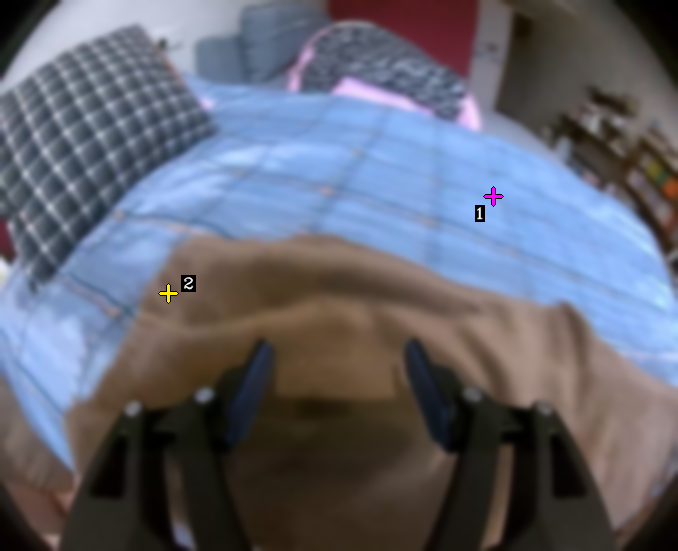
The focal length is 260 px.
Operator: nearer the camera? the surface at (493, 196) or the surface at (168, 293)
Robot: surface at (168, 293)
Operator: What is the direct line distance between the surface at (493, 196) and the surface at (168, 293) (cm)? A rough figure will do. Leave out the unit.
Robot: 49
